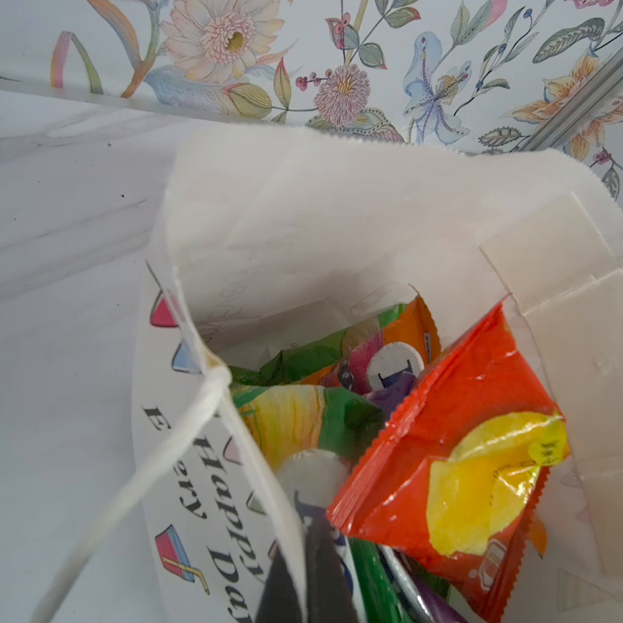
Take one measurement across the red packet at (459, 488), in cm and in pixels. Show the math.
Real span ≈ 6.9 cm
Opposite edges: (416, 560), (531, 370)
Span in the image = √((531 − 416)² + (560 − 370)²) = 222 px
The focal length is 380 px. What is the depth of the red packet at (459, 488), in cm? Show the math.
Depth = focal length × real span / span in the image = 380 × 6.9 / 222 = 11.8 cm
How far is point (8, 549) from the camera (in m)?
0.24
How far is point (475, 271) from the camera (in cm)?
21.0
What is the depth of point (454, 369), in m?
0.12
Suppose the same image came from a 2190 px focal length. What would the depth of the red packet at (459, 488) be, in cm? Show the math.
Depth = focal length × real span / span in the image = 2190 × 6.9 / 222 = 68.1 cm
